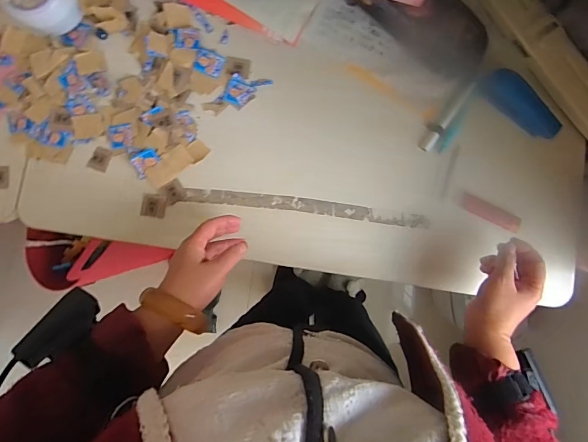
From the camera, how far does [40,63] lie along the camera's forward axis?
1.835ft

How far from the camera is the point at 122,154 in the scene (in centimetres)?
55.8

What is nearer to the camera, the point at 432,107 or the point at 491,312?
the point at 491,312

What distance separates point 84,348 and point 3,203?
33.5cm

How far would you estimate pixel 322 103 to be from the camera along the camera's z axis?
54.2 centimetres

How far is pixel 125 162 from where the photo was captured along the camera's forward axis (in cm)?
55.8

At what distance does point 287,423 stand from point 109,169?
1.527 feet

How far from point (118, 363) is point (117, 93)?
37.9 centimetres

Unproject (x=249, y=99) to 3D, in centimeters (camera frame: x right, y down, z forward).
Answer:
(-6.3, -18.0, 54.4)

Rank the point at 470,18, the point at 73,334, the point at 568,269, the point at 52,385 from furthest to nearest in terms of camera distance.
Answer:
the point at 568,269 > the point at 470,18 > the point at 73,334 > the point at 52,385

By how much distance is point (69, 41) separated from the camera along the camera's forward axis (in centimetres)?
55.6

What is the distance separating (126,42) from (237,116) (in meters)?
0.193

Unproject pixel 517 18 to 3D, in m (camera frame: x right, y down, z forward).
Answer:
(0.320, -0.289, 0.476)

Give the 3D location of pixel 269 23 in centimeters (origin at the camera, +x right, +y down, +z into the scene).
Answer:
(-3.4, -28.6, 52.0)

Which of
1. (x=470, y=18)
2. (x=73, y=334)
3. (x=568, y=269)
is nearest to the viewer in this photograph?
(x=73, y=334)

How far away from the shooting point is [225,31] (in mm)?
539

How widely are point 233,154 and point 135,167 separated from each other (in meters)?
0.136

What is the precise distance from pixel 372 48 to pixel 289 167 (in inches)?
8.51

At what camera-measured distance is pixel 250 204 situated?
55.3 cm

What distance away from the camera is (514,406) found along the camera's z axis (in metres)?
0.384

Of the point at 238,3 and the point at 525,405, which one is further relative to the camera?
the point at 238,3

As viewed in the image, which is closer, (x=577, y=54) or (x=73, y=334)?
(x=73, y=334)

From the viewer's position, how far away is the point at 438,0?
18.83 inches
